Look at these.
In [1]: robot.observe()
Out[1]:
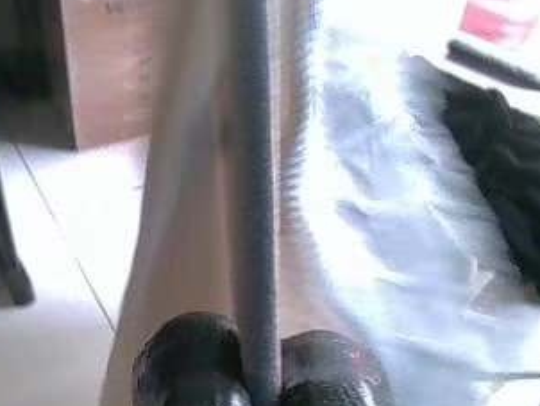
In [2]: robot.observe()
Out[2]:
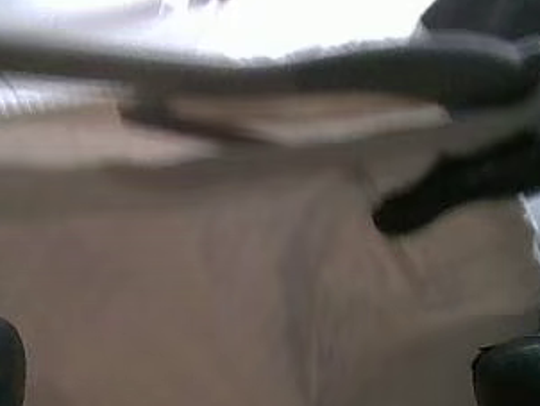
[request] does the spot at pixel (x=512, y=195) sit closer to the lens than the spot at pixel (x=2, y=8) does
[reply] yes
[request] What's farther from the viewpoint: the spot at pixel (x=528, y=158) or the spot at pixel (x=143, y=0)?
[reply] the spot at pixel (x=143, y=0)
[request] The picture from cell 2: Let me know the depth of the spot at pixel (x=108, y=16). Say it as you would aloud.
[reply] eight hundred sixty-three millimetres
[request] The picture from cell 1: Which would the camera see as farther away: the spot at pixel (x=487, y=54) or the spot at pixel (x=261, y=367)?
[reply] the spot at pixel (x=487, y=54)
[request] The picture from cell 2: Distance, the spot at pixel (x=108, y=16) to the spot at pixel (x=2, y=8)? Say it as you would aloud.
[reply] one hundred twenty-two millimetres
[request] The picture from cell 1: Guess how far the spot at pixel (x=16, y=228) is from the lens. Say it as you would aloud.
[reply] one thousand one hundred seventy-eight millimetres
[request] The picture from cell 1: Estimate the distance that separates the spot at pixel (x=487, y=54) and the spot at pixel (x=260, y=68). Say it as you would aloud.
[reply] nine hundred sixteen millimetres
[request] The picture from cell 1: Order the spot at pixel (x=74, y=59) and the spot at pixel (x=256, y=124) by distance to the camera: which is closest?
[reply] the spot at pixel (x=256, y=124)
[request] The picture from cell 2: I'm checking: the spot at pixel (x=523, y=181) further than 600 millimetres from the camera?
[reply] no
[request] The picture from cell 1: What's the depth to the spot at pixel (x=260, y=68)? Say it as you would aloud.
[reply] seventy-six millimetres
